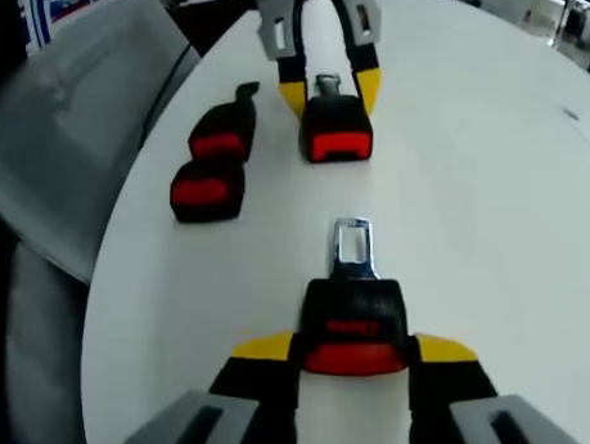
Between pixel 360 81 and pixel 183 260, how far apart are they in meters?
0.193

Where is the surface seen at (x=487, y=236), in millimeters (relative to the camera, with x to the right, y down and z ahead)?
(132, 11, 153)

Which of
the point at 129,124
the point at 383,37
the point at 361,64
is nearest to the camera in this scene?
the point at 361,64

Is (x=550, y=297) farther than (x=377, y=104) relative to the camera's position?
No

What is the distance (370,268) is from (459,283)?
5.8 cm

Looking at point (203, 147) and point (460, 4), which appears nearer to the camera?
point (203, 147)

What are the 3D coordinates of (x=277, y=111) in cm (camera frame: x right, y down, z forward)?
(-2.2, -11.5, 26.8)

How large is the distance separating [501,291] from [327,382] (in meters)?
0.120

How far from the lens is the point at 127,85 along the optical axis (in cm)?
29.0

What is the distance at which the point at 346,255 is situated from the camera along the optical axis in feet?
0.533

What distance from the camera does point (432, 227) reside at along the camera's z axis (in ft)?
0.541

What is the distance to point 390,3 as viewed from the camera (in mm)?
695

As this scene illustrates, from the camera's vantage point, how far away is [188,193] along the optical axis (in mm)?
175

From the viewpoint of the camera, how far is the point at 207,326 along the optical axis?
14.8cm

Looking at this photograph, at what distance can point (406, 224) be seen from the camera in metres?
0.169

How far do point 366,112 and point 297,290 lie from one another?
0.491 feet

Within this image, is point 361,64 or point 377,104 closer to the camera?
point 361,64

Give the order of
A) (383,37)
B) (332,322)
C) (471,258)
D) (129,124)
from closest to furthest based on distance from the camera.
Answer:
(332,322) → (471,258) → (129,124) → (383,37)

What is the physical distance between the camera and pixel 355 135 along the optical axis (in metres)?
0.188

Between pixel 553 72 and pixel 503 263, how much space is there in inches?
25.53

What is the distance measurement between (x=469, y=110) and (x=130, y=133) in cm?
41.5

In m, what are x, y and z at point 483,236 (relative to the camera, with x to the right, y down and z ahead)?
(0.129, 0.011, 0.154)

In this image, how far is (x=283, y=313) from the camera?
147mm
